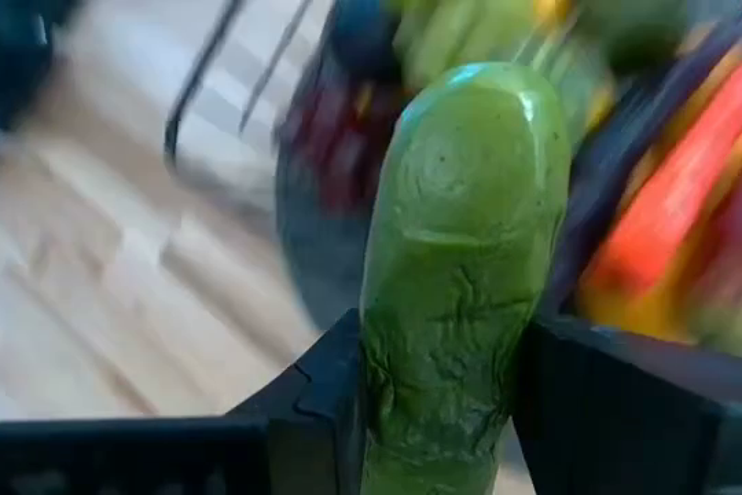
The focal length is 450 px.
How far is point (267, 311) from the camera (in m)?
0.322
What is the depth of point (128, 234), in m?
0.363
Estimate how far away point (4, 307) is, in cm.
39.2
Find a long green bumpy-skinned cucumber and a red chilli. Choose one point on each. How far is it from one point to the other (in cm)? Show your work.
Long green bumpy-skinned cucumber: at (455, 261), depth ~ 7.6 cm
Red chilli: at (689, 206), depth ~ 18.4 cm
Difference across the image ~ 11.6 cm
Depth difference = 18.4 - 7.6 = 10.8 cm
Total distance = sqrt(difference across the image**2 + depth difference**2) = sqrt(11.6**2 + 10.8**2) = 15.8 cm
